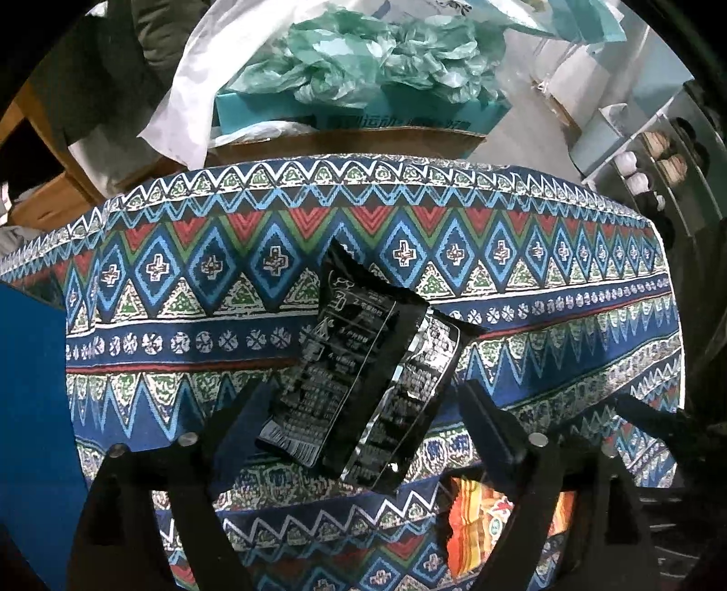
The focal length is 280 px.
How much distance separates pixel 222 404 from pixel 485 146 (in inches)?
38.16

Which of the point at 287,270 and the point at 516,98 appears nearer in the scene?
the point at 287,270

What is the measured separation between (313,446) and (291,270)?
8.9 centimetres

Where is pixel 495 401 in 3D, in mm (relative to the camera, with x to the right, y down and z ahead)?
(87, 62, 158)

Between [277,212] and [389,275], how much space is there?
7.2 cm

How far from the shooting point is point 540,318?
173 millimetres

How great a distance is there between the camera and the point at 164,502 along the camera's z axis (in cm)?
9.3

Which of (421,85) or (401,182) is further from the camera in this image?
(421,85)

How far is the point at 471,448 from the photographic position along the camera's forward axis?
5.85 inches

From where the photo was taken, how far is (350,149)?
277 millimetres

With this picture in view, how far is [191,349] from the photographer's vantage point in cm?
12.3

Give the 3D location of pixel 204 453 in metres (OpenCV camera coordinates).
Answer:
(-0.045, 0.042, 0.063)

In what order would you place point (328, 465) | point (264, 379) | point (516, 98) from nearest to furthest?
1. point (328, 465)
2. point (264, 379)
3. point (516, 98)

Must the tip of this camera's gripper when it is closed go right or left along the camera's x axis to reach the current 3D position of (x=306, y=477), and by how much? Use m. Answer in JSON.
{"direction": "left", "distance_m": 0.029}

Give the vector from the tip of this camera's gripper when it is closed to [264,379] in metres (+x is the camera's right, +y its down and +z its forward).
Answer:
(-0.050, 0.003, 0.003)

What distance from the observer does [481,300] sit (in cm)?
16.6

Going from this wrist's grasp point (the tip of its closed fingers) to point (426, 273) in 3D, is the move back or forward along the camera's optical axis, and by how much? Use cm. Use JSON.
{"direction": "forward", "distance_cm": 3.0}

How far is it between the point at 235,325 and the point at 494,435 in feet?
0.417

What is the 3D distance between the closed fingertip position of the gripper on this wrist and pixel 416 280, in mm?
65

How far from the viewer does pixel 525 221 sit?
172 millimetres

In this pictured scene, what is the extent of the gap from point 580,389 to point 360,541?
0.654ft

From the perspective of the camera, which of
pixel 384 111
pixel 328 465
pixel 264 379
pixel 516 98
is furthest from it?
pixel 516 98

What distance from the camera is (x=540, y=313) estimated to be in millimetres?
172

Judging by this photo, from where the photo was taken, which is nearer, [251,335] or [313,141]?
[251,335]

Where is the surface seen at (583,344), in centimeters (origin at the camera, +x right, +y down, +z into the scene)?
(18.6, 3.3, 17.8)

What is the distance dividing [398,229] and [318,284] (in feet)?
0.186

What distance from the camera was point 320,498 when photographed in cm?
12.4
